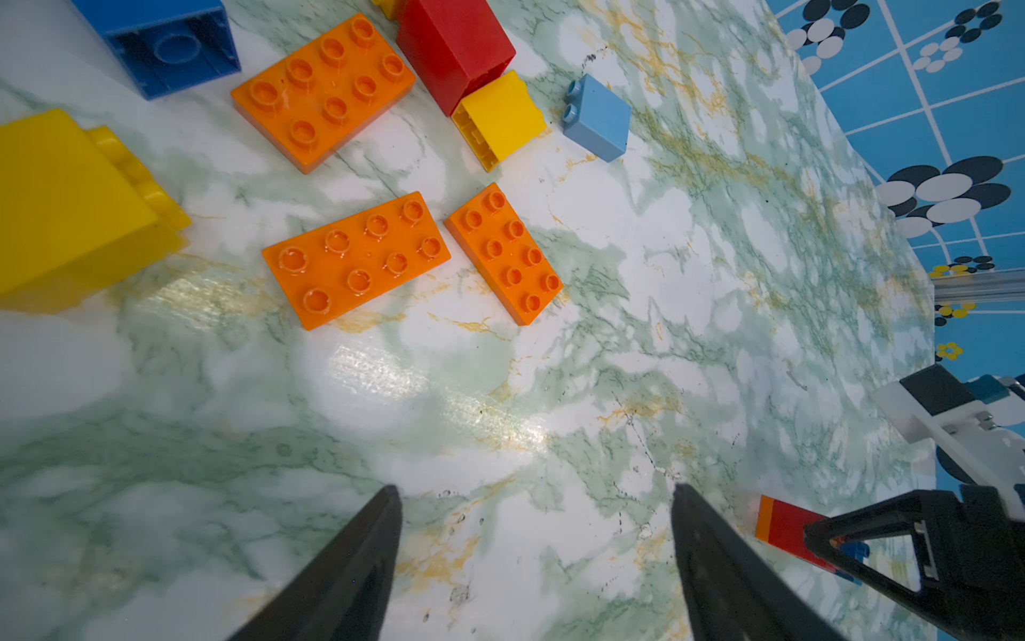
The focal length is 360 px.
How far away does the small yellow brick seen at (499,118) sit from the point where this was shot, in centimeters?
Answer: I'd say 18.0 cm.
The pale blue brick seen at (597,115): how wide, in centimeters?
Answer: About 4.5 cm across.
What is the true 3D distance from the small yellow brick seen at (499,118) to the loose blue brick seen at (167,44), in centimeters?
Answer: About 12.2 cm.
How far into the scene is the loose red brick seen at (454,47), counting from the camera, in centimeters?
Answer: Around 15.3 cm.
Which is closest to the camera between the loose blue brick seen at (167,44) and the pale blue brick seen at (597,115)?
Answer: The loose blue brick is nearer the lens.
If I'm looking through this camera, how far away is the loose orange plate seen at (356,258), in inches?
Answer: The camera is 5.8 in from the loose orange plate seen at (356,258).
